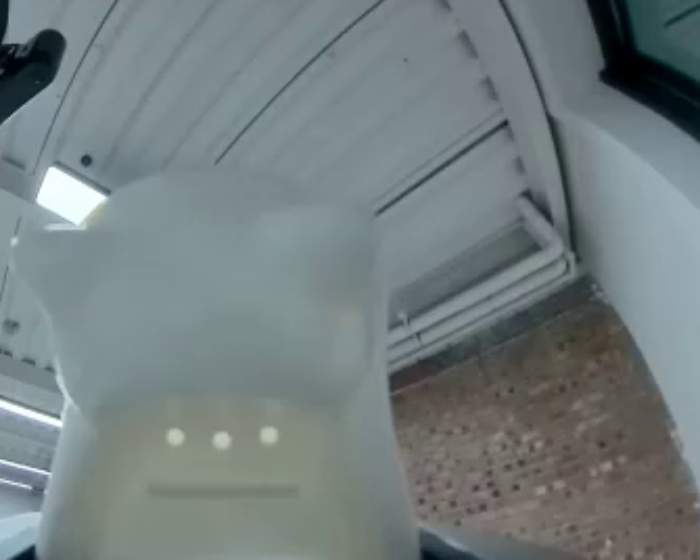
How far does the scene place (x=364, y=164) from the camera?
1572mm

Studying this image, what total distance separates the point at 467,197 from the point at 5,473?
22.616ft

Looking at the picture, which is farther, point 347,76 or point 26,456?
point 26,456

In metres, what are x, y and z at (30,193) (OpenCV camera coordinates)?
(-1.363, -0.511, 0.970)

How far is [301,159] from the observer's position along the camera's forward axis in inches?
57.87

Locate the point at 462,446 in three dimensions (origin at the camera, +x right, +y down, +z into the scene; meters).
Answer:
(0.727, 0.929, 1.783)

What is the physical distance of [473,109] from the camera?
151.2 cm

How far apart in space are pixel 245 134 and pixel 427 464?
2034mm

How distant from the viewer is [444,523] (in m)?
1.556

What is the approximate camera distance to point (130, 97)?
3.386 feet

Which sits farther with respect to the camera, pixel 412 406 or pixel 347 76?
pixel 412 406

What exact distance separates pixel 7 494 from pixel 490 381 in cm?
723.6

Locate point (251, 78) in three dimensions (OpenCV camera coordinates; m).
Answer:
(-0.322, -0.813, 1.171)

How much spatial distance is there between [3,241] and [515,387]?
3085 millimetres

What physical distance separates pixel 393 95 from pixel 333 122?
282 millimetres

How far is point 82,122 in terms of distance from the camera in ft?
3.273

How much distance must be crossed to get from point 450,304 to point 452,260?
0.388m

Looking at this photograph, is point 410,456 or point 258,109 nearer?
point 258,109

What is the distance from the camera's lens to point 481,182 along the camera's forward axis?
1.801 m

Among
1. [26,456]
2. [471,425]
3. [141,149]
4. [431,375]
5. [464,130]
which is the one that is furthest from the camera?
[26,456]

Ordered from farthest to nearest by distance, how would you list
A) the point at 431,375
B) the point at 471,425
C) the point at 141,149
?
1. the point at 431,375
2. the point at 471,425
3. the point at 141,149

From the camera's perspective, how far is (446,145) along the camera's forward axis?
160.9 centimetres

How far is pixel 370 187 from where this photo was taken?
1.666m
